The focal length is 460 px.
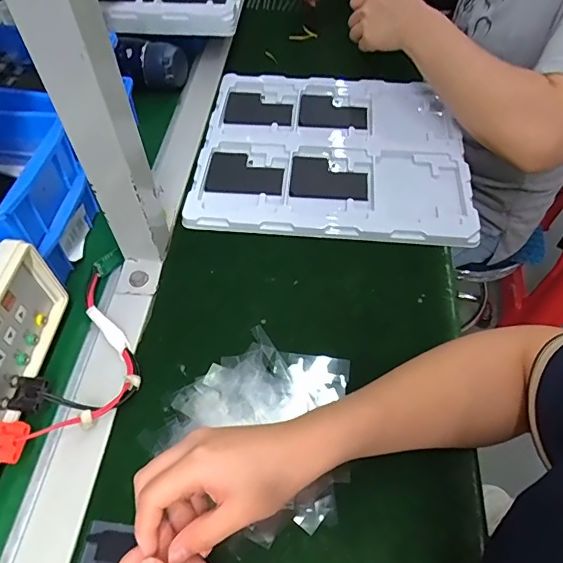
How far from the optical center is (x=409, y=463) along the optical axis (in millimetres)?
362

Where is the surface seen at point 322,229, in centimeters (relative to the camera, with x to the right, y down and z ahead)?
(4.3, -5.5, 48.7)

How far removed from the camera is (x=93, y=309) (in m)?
0.434

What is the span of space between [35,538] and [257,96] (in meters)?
0.541

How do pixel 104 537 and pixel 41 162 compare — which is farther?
pixel 41 162

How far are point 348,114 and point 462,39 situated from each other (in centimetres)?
15.6

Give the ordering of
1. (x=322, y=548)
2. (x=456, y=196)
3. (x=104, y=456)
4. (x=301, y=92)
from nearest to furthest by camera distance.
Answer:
(x=322, y=548) < (x=104, y=456) < (x=456, y=196) < (x=301, y=92)

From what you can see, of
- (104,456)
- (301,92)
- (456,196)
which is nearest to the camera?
(104,456)

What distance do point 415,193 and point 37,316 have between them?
0.403 metres

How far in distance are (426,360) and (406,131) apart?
12.73 inches

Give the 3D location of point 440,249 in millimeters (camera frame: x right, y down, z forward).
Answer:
(165, -34, 480)

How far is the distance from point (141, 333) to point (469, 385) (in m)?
0.285

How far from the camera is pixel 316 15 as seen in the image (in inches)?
32.33

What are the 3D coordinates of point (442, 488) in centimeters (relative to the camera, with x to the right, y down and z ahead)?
(12.3, 15.8, 35.4)

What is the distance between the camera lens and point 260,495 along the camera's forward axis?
284mm

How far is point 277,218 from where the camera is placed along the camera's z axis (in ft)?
1.612

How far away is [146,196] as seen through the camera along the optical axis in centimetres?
41.1

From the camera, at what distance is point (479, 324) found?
1195 millimetres

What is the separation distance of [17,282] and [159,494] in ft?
0.697

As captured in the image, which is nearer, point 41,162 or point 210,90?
point 41,162

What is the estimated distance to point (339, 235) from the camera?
0.490 meters

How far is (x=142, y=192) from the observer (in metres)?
0.403

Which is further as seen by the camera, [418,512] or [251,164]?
[251,164]
